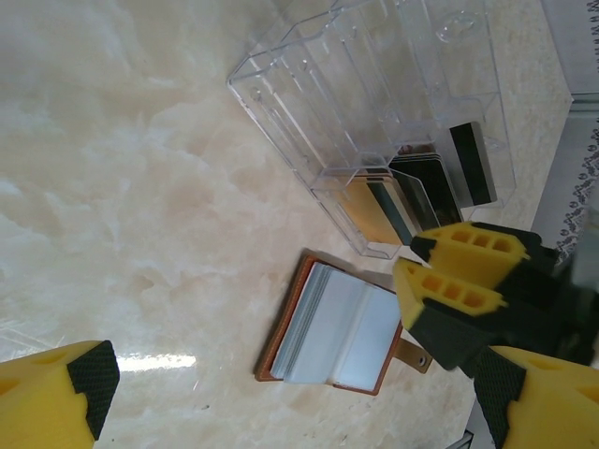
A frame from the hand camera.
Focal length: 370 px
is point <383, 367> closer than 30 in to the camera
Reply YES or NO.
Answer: YES
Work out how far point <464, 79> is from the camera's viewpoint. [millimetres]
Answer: 401 mm
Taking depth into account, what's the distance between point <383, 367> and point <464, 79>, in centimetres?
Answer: 32.5 cm
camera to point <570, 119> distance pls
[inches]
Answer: 30.3 in
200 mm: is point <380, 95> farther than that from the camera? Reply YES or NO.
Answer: YES
